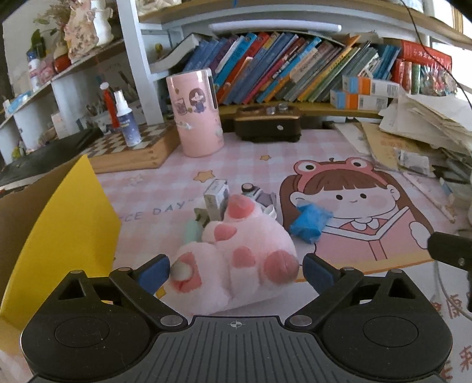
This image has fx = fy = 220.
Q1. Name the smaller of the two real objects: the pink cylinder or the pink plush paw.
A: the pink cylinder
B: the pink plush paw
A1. B

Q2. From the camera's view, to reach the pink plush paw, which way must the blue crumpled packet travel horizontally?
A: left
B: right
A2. A

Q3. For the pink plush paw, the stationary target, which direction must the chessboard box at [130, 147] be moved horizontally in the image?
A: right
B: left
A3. A

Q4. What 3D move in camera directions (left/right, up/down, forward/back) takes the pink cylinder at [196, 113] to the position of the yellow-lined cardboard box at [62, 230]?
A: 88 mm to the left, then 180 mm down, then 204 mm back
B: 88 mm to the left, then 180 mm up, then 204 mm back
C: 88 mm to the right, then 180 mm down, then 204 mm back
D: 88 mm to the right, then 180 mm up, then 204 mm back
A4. A

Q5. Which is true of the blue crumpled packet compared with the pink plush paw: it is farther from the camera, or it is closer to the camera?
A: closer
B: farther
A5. B

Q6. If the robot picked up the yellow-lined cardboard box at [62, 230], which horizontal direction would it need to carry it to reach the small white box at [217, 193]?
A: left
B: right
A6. B

